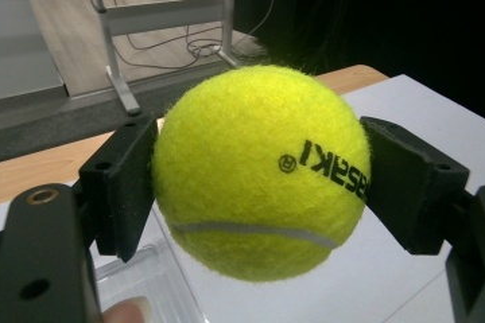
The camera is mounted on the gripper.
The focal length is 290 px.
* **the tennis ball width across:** 7 cm
